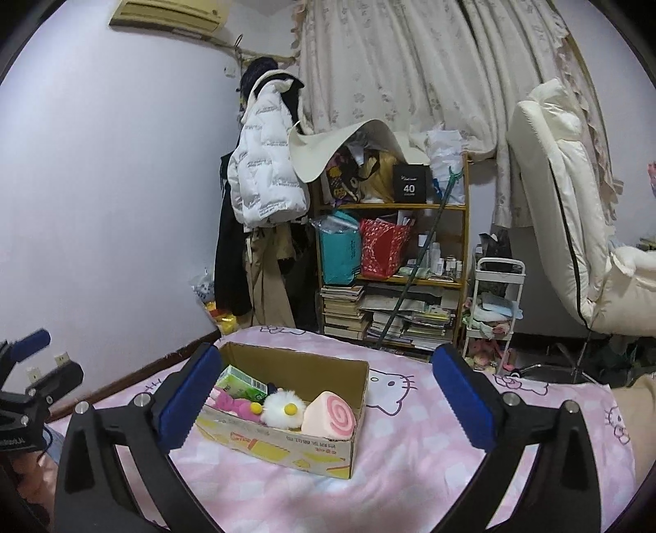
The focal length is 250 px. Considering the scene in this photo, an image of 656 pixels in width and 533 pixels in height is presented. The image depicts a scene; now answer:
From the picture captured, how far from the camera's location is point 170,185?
3.485 ft

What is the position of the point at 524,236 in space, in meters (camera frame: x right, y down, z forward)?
(0.952, -0.172, 0.944)

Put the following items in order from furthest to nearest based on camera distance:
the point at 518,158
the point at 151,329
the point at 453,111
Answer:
the point at 151,329
the point at 453,111
the point at 518,158

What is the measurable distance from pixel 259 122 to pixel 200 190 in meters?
0.520

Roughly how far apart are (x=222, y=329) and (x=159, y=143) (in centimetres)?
105.4

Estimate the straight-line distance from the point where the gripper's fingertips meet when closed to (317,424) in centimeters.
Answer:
19.0

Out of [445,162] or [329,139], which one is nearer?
[445,162]

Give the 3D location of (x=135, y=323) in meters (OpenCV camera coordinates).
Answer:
(-0.950, 0.253, 0.972)

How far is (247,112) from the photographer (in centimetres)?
99.6

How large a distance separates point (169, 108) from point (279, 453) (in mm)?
1521

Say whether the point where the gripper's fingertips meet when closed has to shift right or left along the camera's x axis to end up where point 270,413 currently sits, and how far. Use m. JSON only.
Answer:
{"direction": "left", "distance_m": 0.074}

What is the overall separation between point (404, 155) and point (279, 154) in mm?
524

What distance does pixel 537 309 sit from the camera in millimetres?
1003

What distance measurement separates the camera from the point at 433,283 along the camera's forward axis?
1008mm

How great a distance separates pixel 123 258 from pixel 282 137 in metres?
0.924

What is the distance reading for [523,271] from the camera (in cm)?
68.5

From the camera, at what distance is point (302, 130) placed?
119.0 centimetres

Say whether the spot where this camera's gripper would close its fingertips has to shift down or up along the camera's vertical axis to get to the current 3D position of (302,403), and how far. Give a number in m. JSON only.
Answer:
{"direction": "down", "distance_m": 0.136}

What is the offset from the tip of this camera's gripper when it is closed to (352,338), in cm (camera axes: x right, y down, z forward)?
(12.5, 29.3, 110.2)

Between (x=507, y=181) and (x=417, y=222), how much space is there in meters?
0.488

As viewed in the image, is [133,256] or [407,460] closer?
[407,460]

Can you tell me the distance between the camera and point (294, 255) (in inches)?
51.64

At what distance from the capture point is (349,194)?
3.669 ft

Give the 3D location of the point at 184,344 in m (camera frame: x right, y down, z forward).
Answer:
(-0.797, 0.403, 1.220)

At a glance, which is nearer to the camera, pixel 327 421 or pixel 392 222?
pixel 327 421

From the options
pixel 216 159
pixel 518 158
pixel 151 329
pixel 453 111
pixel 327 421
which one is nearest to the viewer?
pixel 327 421

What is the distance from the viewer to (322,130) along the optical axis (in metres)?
1.227
